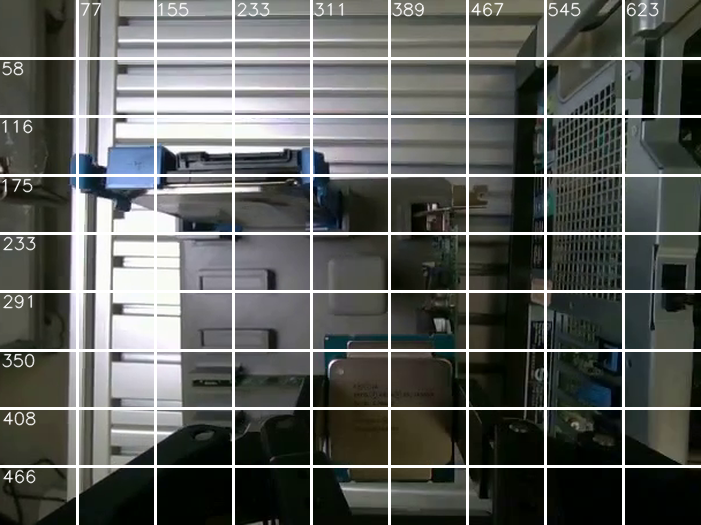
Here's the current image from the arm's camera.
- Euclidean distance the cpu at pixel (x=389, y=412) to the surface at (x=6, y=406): 151.5 cm
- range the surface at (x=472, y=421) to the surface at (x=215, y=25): 37.3 cm
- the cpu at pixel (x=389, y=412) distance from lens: 14.4 cm
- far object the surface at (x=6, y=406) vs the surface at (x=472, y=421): the surface at (x=6, y=406)
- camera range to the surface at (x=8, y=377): 124.9 cm
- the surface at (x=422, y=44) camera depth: 36.2 cm
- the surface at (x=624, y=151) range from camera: 21.5 cm
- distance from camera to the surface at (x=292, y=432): 10.4 cm
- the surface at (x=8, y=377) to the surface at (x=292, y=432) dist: 150.5 cm
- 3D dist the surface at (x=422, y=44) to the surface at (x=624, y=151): 20.5 cm
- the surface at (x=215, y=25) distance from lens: 37.2 cm
